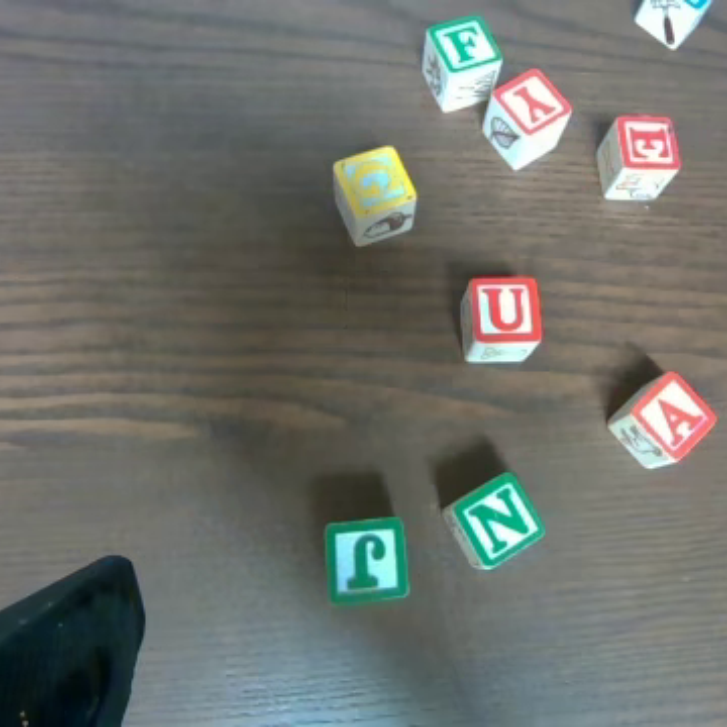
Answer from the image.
**How far ahead of the fingertips is the green block near (364,542), measured along the gripper's pointing direction? Report lengths in millimeters. Just the number.**
126

**Camera view: the yellow block near (374,180) left or right of the gripper?**
left

**Would the gripper still be short of the yellow block near (374,180) after advancing 100 millimeters in the direction it points? True or false?**
True

**In the robot's wrist image, does the tool tip move up or down to aim at the yellow block near (374,180)?**
up

**how far left-right is the green block near (364,542) relative to the hand
Report lengths in millimeters. Just the number. Use signs: + is right.**
-35

